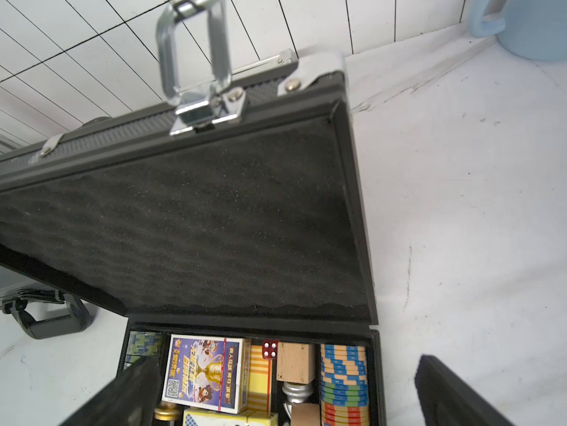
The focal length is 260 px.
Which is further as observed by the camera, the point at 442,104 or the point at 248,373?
the point at 442,104

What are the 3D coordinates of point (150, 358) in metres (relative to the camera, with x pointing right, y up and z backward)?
(-0.045, -0.047, -0.090)

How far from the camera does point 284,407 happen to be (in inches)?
9.43

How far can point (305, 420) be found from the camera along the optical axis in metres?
0.22

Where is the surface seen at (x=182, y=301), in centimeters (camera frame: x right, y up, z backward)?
(-10.1, -8.3, -26.2)

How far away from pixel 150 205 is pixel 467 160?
11.88 inches

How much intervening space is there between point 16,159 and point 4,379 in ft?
1.52

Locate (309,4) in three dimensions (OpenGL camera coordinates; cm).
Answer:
(3.2, 23.8, -33.0)

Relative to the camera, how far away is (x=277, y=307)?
0.24 metres

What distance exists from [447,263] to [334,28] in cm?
30.4

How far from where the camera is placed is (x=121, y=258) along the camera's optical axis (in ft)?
0.68

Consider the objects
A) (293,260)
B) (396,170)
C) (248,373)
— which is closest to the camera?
(293,260)

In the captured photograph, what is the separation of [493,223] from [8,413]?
0.67m

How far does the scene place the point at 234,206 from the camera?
0.14 m

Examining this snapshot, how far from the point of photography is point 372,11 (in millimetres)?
328

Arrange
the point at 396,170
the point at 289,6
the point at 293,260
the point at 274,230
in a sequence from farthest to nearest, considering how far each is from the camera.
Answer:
1. the point at 289,6
2. the point at 396,170
3. the point at 293,260
4. the point at 274,230

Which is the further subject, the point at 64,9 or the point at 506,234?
the point at 64,9

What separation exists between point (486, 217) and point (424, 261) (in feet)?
0.23

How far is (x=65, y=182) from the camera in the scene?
0.14 meters

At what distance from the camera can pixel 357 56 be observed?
0.38 metres

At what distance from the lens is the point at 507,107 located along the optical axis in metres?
0.28

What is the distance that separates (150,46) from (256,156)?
1.328ft

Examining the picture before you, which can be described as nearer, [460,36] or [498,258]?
[498,258]
